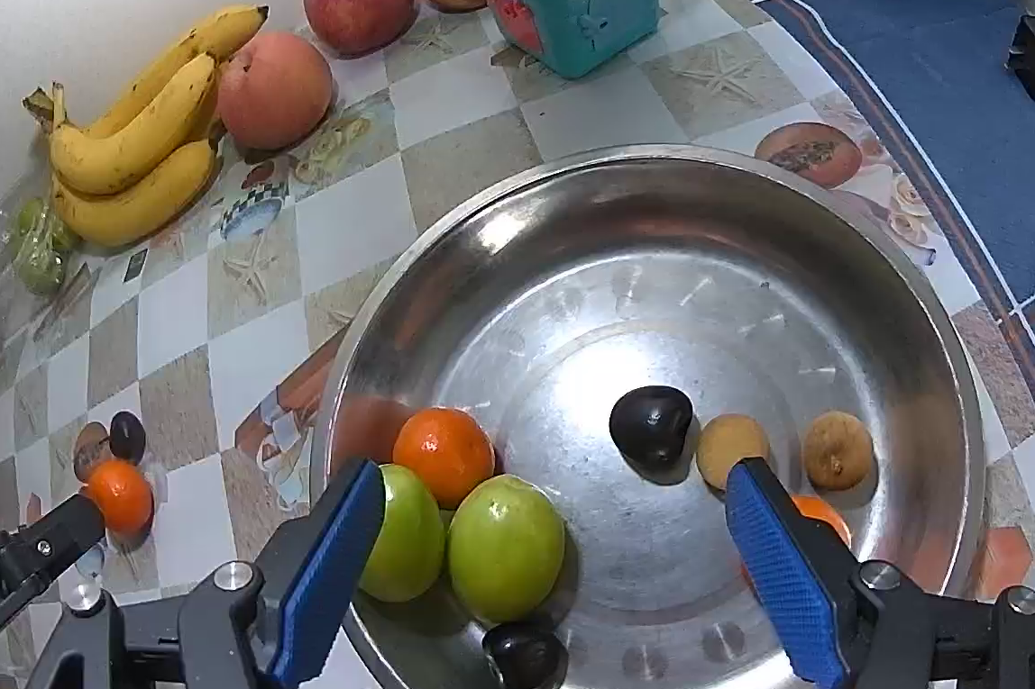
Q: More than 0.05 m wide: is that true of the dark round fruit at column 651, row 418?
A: no
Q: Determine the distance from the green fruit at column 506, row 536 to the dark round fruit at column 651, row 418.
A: 0.061 m
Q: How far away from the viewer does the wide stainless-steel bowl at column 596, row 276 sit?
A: 0.223 m
